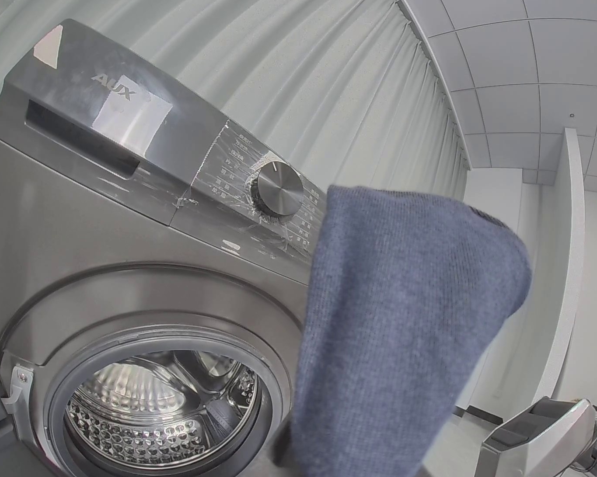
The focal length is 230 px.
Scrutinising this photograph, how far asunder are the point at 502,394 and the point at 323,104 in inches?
118.27

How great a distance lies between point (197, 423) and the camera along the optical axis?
0.456 m

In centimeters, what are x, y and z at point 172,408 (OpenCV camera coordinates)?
(-34.1, 41.9, 45.4)

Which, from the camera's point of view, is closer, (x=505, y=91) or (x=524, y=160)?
(x=505, y=91)

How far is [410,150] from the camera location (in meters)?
1.449

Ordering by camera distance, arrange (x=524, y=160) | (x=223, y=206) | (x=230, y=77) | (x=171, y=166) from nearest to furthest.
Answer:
1. (x=171, y=166)
2. (x=223, y=206)
3. (x=230, y=77)
4. (x=524, y=160)

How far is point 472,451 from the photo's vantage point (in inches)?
33.86

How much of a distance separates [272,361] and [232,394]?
383mm

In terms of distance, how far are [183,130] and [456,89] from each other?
2621 mm

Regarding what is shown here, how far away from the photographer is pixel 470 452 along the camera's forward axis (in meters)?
0.842

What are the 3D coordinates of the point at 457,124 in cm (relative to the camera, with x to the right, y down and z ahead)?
(171.2, -133.4, 202.3)

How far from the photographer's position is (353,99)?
42.43 inches

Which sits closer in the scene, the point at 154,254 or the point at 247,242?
the point at 154,254

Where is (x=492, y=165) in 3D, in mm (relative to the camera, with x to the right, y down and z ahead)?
(2524, -1054, 2313)

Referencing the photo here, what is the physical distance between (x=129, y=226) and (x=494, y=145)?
325.1 centimetres

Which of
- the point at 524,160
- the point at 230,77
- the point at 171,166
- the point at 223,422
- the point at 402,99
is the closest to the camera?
the point at 171,166

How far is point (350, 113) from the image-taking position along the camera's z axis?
107.5cm

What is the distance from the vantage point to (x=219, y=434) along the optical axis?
1.327ft

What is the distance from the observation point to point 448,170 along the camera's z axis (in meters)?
1.988

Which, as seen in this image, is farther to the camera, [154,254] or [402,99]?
[402,99]

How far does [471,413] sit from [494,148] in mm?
3110

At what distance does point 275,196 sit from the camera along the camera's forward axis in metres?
0.235

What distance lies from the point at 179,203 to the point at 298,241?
135 millimetres
